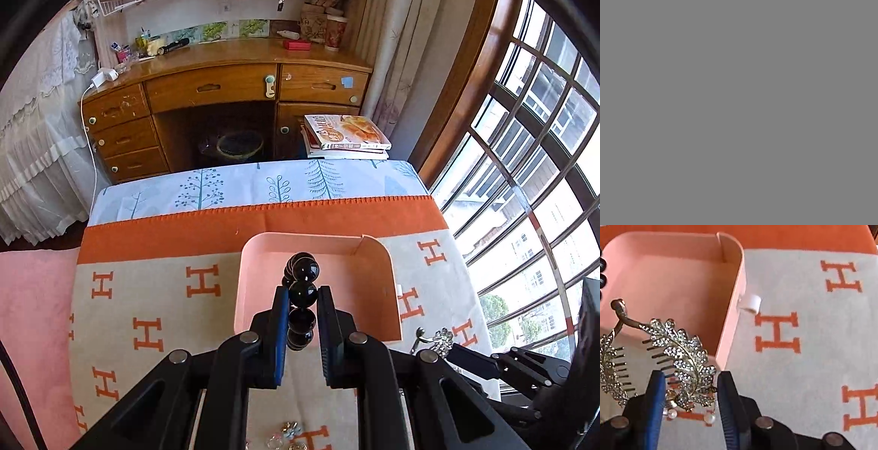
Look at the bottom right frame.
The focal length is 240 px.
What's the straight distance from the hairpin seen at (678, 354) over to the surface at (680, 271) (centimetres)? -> 17.9 centimetres
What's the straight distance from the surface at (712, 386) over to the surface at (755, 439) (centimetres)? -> 5.1 centimetres
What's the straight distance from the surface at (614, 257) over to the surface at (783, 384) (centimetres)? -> 25.1 centimetres
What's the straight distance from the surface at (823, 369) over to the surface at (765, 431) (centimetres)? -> 16.7 centimetres
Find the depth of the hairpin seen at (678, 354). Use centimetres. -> 12.6 centimetres
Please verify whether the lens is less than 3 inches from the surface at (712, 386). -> No
